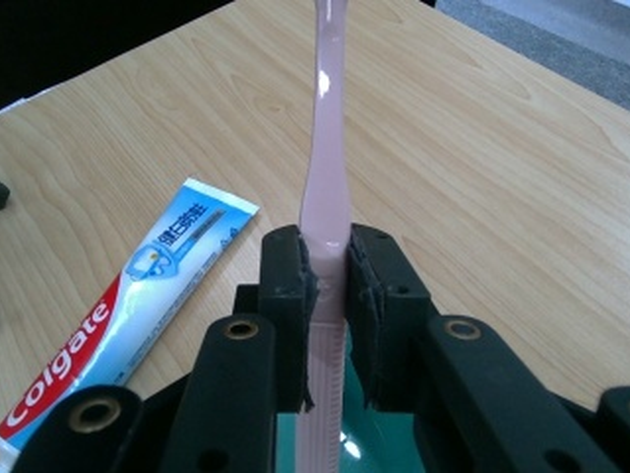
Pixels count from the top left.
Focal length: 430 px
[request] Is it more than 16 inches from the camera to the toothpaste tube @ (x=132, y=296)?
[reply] no
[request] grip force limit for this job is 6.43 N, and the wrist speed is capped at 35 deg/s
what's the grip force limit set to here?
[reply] 6.43 N
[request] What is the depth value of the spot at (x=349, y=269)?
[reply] roughly 3.8 inches
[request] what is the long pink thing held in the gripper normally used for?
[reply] brushing teeth
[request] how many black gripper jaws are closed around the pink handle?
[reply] there are two black gripper jaws around it.
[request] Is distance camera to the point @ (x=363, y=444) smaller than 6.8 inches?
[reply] no
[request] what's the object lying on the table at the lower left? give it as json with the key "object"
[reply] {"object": "toothpaste tube"}
